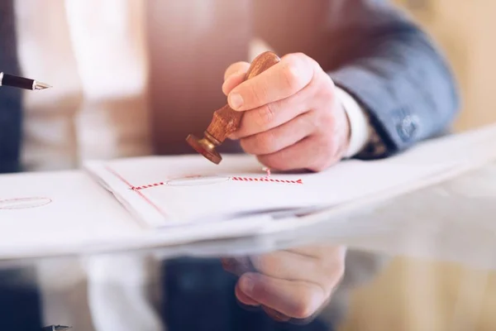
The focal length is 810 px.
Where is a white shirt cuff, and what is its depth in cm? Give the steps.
Location: (355, 123)
Edges: (341, 88), (360, 151)
Apparent size = sqrt((360 - 341)^2 + (151 - 88)^2) = 66 px
Actual size: about 5.3 cm
Depth = focal length * actual size / apparent size = 810 * 5.3 / 66 = 65.0 cm
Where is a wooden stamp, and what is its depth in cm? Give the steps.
Location: (228, 115)
Edges: (202, 154), (271, 52)
Apparent size = sqrt((271 - 202)^2 + (154 - 52)^2) = 123 px
Actual size: about 8.4 cm
Depth = focal length * actual size / apparent size = 810 * 8.4 / 123 = 55.3 cm
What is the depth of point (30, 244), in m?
0.435
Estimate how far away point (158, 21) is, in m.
0.849
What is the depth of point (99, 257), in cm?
43.9
